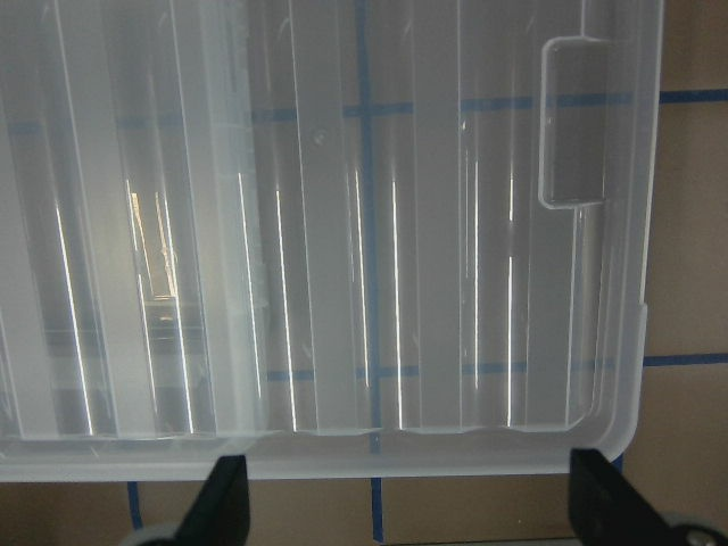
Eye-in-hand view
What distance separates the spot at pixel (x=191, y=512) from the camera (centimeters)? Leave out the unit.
11.6
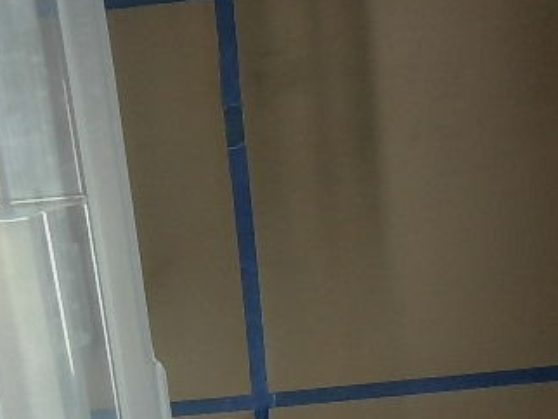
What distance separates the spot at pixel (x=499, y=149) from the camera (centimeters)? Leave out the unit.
45.4
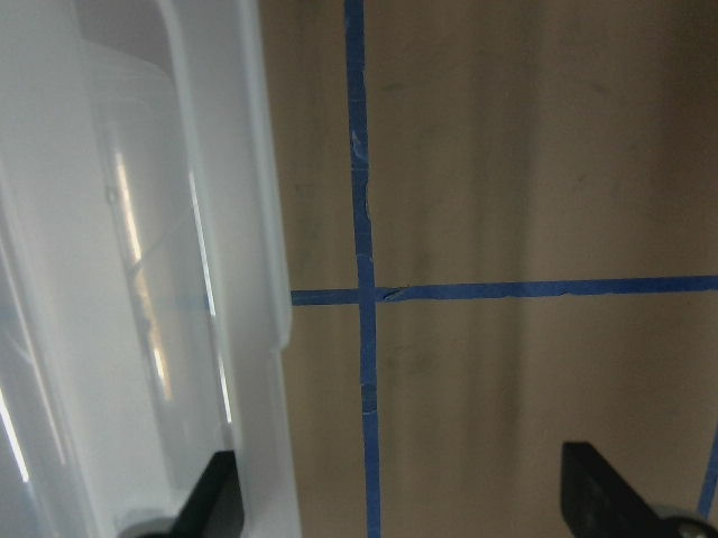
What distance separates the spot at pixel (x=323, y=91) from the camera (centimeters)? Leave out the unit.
27.8
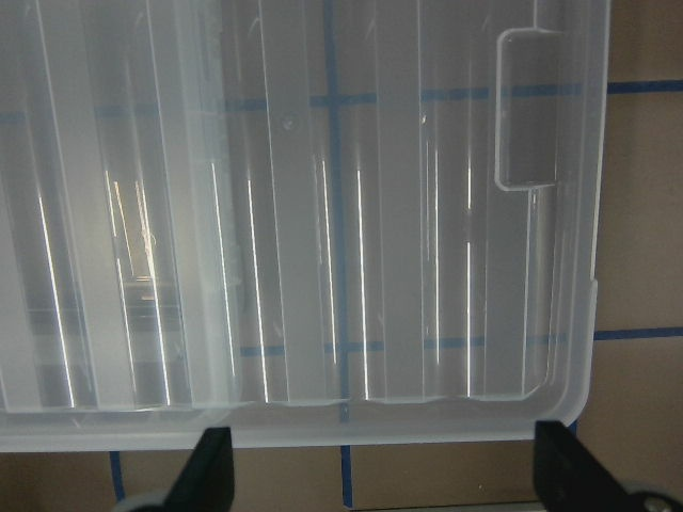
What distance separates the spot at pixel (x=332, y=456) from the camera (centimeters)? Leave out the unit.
52.8
